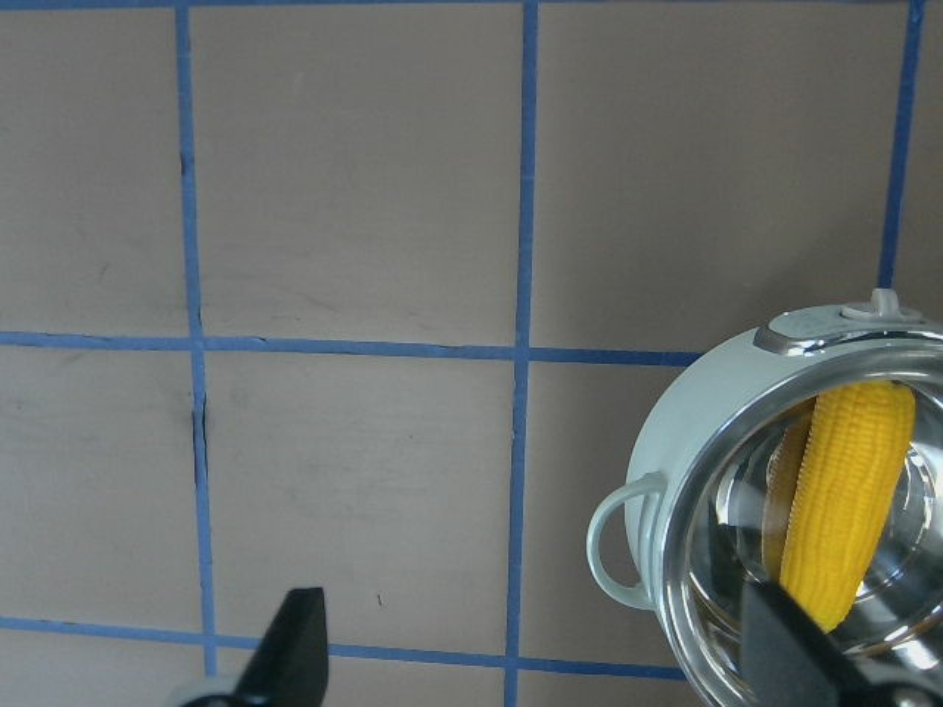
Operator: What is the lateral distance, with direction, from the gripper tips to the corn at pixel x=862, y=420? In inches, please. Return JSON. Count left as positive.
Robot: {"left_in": -8.0}
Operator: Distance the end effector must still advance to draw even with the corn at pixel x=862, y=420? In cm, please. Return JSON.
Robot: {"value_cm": 21.8}
